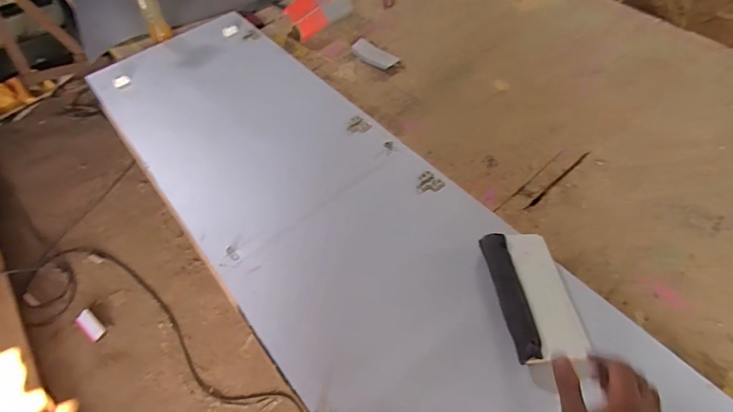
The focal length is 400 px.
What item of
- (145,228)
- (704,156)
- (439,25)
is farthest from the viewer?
(145,228)

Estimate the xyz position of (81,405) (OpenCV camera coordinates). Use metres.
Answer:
(-1.041, 0.729, 1.461)

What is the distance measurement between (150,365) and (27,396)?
1.380 feet

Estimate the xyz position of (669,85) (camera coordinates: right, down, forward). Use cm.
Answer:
(74.2, -29.4, 97.8)

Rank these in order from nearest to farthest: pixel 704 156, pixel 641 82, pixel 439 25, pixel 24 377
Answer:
pixel 704 156 < pixel 641 82 < pixel 439 25 < pixel 24 377

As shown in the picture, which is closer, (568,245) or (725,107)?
(568,245)

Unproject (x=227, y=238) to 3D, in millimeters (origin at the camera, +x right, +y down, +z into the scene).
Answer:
(-270, 63, 779)

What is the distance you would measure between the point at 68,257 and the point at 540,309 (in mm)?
2153

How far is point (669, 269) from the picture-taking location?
0.71 m

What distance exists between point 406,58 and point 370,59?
0.336 ft

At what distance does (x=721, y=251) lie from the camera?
72.8 cm

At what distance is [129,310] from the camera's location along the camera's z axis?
5.503 feet

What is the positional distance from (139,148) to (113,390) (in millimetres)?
1053

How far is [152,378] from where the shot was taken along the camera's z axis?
4.916 ft

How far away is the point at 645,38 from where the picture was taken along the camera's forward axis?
44.25 inches

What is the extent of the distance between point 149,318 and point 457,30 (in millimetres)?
1583

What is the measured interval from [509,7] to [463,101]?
1.539 ft

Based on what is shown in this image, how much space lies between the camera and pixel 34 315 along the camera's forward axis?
1.70 metres

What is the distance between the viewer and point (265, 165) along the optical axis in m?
0.90

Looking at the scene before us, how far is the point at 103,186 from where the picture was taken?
2.12 meters

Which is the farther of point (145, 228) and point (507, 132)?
point (145, 228)

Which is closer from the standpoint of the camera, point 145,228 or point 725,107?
point 725,107

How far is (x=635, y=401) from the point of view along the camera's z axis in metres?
0.42
